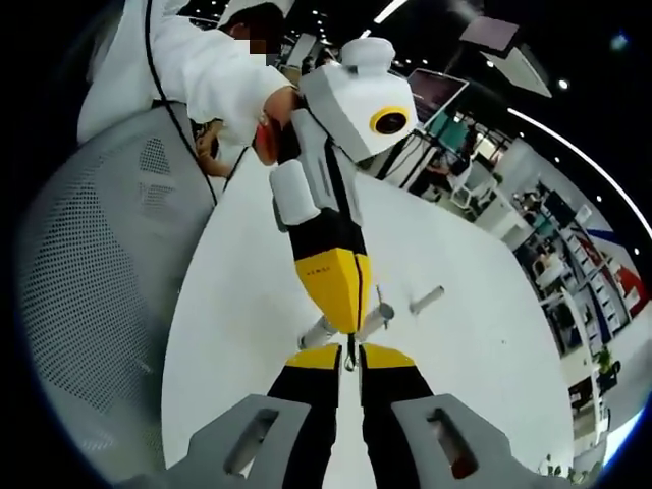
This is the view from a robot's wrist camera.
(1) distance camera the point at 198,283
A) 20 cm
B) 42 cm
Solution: A) 20 cm
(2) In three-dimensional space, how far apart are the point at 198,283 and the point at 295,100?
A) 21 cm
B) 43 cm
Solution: A) 21 cm
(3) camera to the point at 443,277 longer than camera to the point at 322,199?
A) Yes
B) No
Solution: A) Yes
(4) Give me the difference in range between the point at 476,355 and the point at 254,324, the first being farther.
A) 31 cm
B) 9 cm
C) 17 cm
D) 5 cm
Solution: B) 9 cm
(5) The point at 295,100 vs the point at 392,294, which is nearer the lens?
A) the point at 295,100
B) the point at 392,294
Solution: A) the point at 295,100
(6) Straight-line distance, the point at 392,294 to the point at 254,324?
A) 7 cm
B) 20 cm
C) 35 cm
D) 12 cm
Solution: B) 20 cm
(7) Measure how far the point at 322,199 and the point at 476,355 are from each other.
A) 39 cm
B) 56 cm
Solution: A) 39 cm
